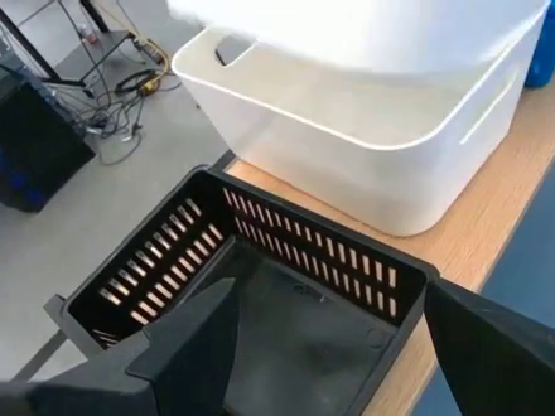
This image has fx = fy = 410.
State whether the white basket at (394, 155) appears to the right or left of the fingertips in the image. right
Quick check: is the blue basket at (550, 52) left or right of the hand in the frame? right
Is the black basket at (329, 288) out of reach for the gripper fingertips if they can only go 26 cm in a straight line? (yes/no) no
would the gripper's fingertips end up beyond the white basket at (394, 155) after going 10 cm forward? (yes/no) yes
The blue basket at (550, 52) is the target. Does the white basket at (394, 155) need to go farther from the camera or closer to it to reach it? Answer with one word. farther
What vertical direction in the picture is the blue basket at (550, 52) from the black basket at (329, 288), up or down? up
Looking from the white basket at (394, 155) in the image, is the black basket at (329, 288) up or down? down
